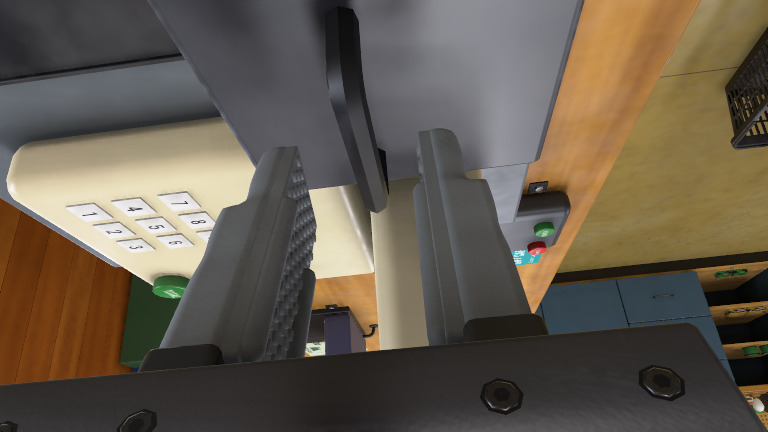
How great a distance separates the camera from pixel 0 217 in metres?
2.165

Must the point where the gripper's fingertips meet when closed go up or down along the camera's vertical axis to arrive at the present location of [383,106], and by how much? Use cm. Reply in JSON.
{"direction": "up", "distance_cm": 2.8}

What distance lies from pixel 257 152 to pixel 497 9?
103 mm

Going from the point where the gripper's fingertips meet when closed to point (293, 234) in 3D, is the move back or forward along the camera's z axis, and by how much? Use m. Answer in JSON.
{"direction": "back", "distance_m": 0.023}

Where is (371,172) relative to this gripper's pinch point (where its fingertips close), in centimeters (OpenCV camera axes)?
(0.2, -0.4, 1.5)

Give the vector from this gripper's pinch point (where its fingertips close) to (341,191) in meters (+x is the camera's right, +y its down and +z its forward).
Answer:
(-0.020, -0.005, 0.165)

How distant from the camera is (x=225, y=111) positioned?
179 millimetres

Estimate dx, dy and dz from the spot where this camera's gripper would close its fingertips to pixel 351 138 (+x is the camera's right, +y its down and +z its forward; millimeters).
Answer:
(-4, -12, -3)

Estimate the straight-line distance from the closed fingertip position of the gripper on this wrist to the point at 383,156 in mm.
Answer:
55

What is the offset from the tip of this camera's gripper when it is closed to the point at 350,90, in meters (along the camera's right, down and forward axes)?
(-0.003, -0.022, -0.017)

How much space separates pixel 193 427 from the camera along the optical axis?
62mm

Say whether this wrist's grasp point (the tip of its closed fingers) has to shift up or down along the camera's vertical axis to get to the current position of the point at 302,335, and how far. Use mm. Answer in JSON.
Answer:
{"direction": "down", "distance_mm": 37}

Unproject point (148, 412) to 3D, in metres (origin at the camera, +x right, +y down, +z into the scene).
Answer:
(-0.029, 0.024, 0.064)

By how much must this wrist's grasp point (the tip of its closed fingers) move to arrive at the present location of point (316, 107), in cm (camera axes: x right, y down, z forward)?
(-1.7, -2.7, 2.8)

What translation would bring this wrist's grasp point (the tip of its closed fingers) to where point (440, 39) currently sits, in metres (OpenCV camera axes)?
(0.023, -0.042, 0.004)

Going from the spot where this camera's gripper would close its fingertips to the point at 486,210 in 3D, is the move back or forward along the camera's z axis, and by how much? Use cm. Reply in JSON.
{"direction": "back", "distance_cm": 4.5}

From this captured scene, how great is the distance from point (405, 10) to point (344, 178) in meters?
0.092

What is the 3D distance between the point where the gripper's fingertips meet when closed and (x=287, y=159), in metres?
0.025

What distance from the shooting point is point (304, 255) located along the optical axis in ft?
0.458

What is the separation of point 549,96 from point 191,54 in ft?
0.390
